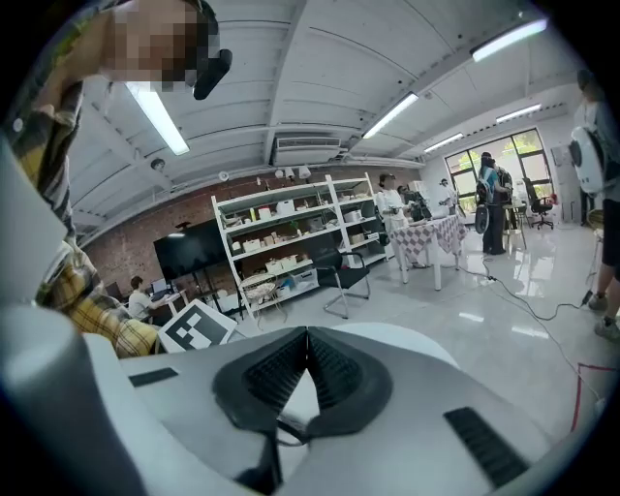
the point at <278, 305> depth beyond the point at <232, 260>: 40 centimeters.
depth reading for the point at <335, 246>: 204 centimeters.
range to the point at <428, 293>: 144 centimeters.
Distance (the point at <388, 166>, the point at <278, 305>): 495 centimeters.
